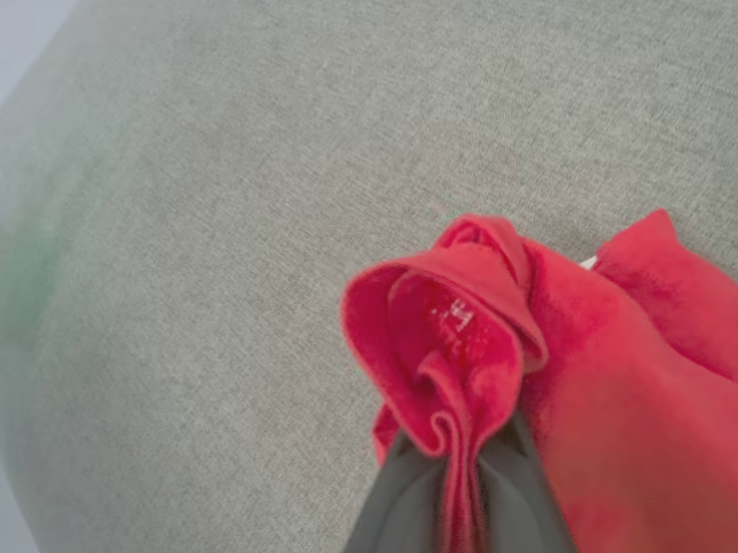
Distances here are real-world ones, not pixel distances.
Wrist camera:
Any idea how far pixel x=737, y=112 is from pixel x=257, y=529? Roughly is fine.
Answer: ~21 centimetres
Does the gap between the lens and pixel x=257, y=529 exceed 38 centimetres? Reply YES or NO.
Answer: NO
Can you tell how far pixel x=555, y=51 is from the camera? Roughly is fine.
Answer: ~18 centimetres
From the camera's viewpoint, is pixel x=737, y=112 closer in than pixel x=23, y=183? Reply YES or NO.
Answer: YES
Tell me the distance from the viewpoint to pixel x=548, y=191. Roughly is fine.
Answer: ~16 centimetres
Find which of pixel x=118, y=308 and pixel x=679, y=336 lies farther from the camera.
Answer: Pixel x=118, y=308
